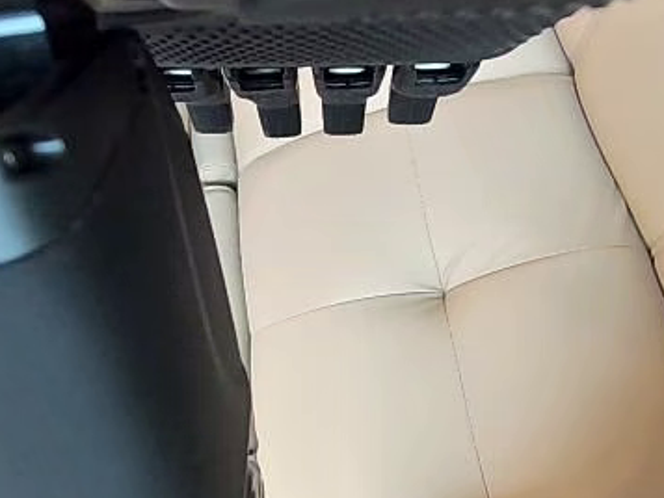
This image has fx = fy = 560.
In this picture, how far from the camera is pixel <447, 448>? ~46.8 cm
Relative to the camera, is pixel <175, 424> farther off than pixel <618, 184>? No
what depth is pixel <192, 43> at ~7.4 cm
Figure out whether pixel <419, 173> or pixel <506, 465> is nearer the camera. Pixel <506, 465>
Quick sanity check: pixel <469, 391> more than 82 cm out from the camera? No
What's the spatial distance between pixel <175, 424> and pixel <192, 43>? ~4.9 cm
